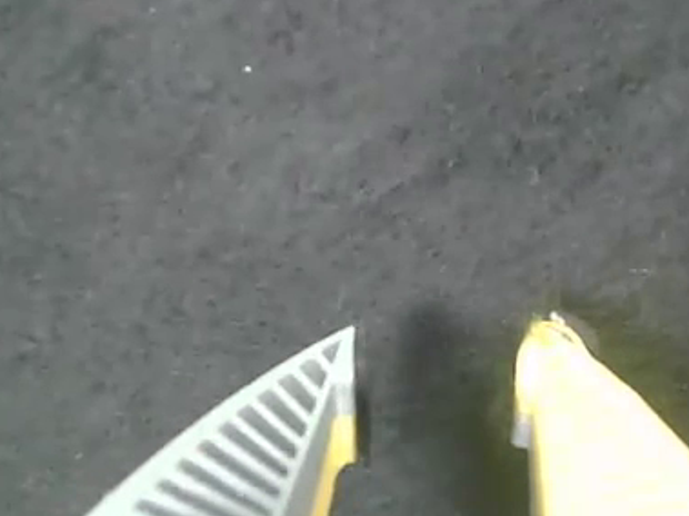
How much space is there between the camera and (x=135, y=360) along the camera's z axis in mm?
172

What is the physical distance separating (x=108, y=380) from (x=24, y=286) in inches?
1.02

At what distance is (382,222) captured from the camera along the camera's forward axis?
150 millimetres

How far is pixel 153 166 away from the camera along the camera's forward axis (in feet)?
0.533

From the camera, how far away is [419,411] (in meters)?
0.155

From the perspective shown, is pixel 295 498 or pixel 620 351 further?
pixel 620 351

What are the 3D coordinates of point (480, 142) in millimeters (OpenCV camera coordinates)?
(24, -20, 141)

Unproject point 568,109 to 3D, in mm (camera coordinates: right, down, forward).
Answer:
(37, -25, 135)

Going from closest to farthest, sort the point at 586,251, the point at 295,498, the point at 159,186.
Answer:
the point at 295,498
the point at 586,251
the point at 159,186

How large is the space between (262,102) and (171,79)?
1.9cm

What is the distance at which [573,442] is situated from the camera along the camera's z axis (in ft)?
0.326

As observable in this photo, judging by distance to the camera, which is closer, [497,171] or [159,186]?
[497,171]

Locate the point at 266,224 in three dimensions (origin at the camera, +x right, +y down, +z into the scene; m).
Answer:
(-0.015, -0.006, 0.158)

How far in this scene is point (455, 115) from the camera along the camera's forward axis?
0.142 metres

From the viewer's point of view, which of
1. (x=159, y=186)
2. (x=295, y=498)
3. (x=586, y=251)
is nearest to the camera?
(x=295, y=498)

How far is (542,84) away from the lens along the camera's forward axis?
5.32 inches

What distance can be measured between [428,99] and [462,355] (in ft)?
0.153

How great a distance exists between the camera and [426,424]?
15.5 centimetres

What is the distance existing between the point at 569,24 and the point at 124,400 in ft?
0.375

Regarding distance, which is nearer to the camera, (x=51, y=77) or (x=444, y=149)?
(x=444, y=149)

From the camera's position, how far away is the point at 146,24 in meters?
0.157

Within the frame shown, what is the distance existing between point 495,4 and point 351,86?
0.029m

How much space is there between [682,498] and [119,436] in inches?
4.80
